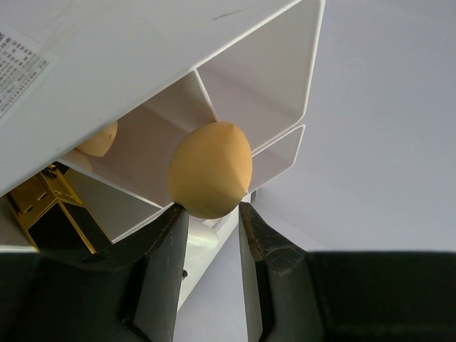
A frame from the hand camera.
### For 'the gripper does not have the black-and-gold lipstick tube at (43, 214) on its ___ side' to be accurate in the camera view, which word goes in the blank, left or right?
right

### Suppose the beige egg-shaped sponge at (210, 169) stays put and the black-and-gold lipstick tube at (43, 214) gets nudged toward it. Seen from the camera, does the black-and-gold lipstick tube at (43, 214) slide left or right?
right

